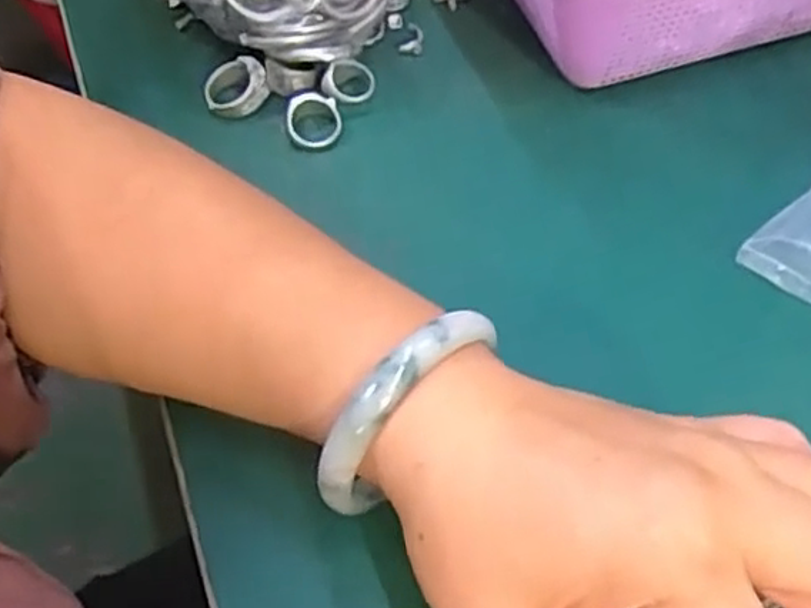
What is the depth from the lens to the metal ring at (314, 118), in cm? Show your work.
Opposite edges: (314, 91), (314, 152)
Actual size across the view ≈ 2.6 cm
Size in the image = 152 − 91 = 61 px
Focal length ≈ 880 px
Depth = focal length × actual size / size in the image = 880 × 2.6 / 61 = 37.5 cm
